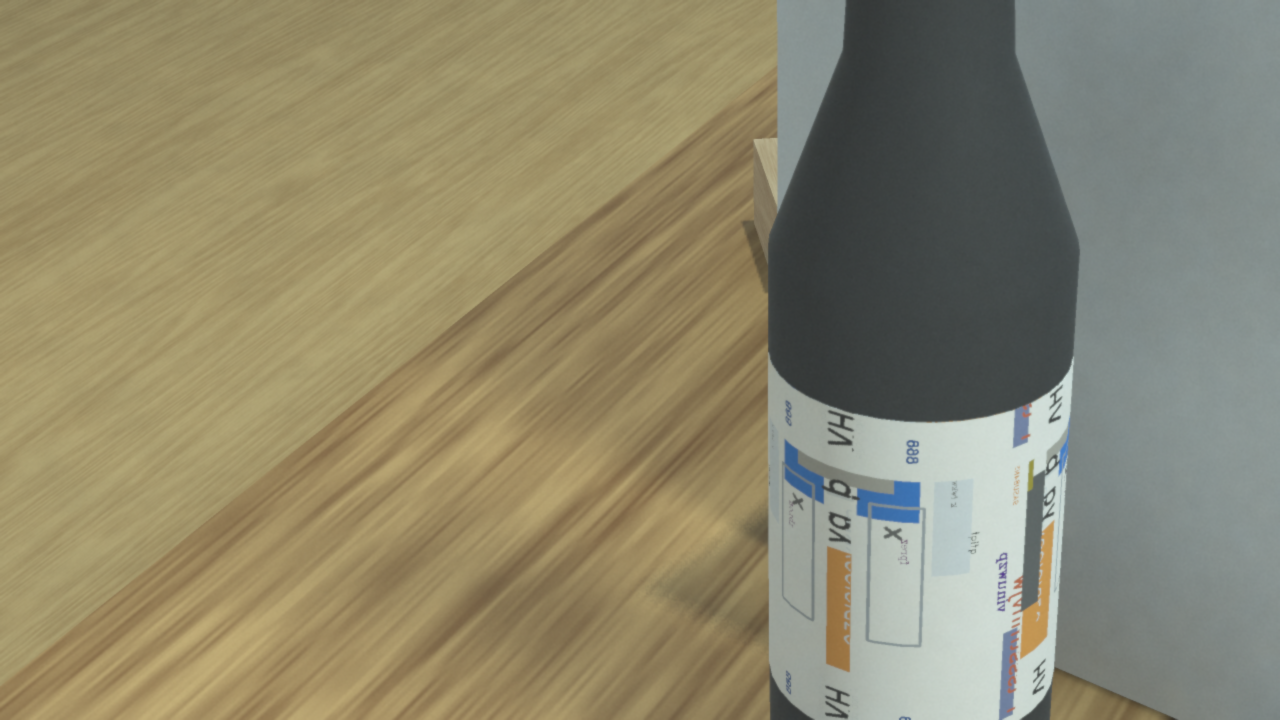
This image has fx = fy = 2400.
<question>how far away is point (1130, 595) from the camera in this shot
Answer in inches. Round it.</question>
<answer>22 in</answer>
<question>What's the depth to point (1034, 463)? Answer in inches. Round it.</question>
<answer>18 in</answer>
<question>Point (959, 535) and point (463, 70): which is further from the camera?</question>
<answer>point (463, 70)</answer>
<question>i need the depth for point (982, 294)
Answer in inches. Round it.</question>
<answer>17 in</answer>
<question>Depth to point (646, 162), please. Answer in inches. Round it.</question>
<answer>92 in</answer>
